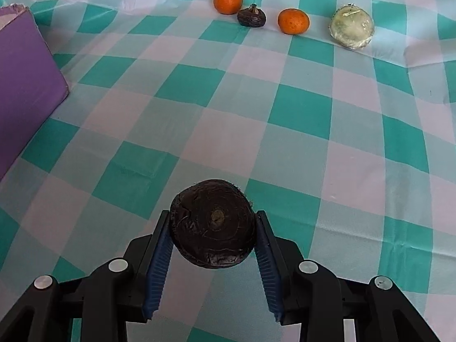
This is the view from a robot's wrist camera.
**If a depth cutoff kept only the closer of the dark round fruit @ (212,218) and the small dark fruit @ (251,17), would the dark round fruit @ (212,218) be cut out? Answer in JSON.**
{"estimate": "no"}

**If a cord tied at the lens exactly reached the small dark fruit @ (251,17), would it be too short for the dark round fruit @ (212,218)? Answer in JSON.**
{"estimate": "no"}

